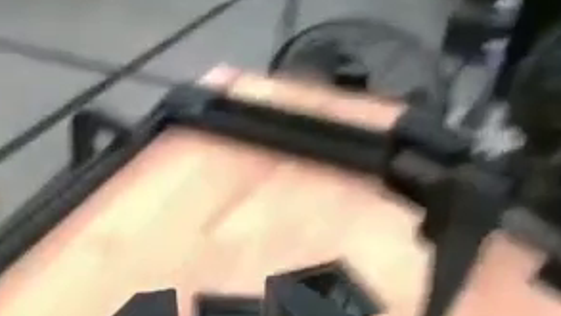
Query: In this picture, how far from the camera is point (190, 58)?
Result: 3062 mm.
Query: Now determine: point (186, 225) or point (100, 41), which is farther from the camera?
Result: Point (100, 41).
Query: Depth estimate for point (479, 211), please.
Result: 261 mm.
Query: How far is point (311, 265) from where the picture was taken?
Result: 515 mm.
Query: depth of point (435, 309)
Result: 256 mm.
